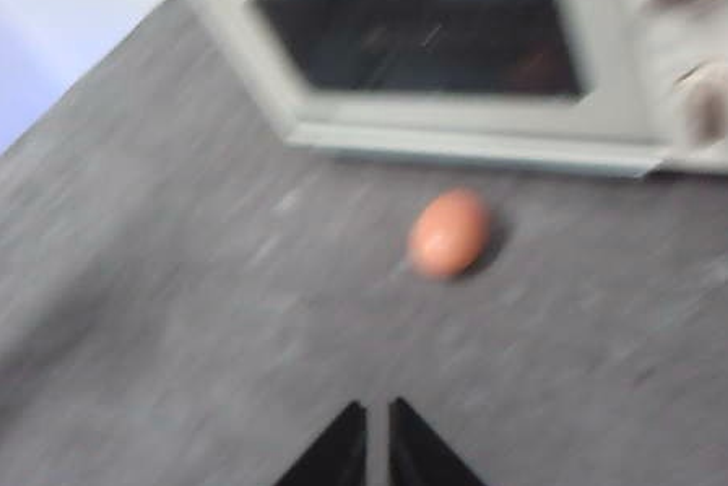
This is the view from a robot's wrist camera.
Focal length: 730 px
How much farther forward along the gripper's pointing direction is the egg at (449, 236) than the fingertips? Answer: Along where the gripper points, the separation between its tips and the egg at (449, 236) is 30 cm.
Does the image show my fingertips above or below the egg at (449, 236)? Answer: The fingertips appear below the egg at (449, 236) in the image.
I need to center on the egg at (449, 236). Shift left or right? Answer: Horizontally, the egg at (449, 236) is offset from the gripper to the right.
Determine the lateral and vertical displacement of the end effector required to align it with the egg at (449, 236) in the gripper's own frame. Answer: The sideways and vertical offset from the gripper's axis to the egg at (449, 236) is 4 cm right and 8 cm down.
